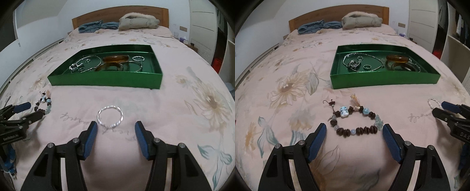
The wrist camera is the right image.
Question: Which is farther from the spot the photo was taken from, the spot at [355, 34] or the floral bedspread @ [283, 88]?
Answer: the spot at [355, 34]

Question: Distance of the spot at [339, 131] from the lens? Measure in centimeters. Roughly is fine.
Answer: 12 centimeters

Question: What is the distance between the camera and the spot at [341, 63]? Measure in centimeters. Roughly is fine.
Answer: 25 centimeters

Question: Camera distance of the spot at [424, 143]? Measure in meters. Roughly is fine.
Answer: 0.10 meters

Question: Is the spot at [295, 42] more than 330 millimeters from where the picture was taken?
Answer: yes

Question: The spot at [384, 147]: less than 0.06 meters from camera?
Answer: no

